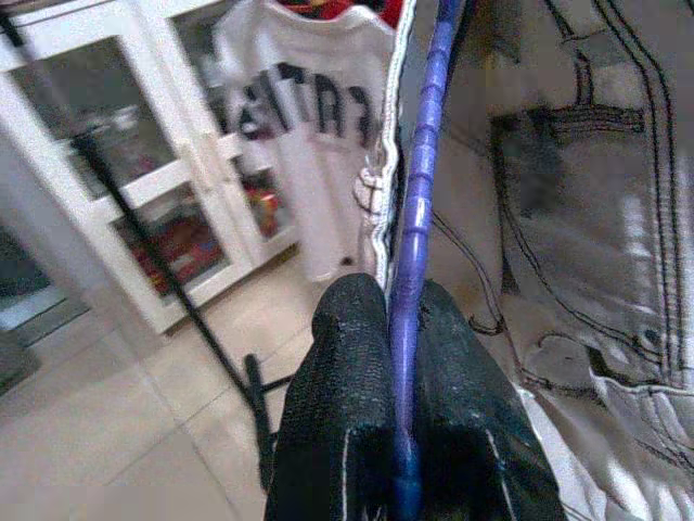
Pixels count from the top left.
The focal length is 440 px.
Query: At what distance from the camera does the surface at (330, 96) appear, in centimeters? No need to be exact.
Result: 67 centimeters.
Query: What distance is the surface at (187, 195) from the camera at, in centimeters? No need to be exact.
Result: 115 centimeters.
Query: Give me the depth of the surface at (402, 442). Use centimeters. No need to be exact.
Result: 6 centimeters.
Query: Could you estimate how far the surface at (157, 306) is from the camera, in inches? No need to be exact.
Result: 46 inches.
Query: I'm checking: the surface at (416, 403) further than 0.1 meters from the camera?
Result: Nope.
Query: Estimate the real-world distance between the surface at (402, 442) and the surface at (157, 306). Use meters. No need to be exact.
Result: 1.22 meters.
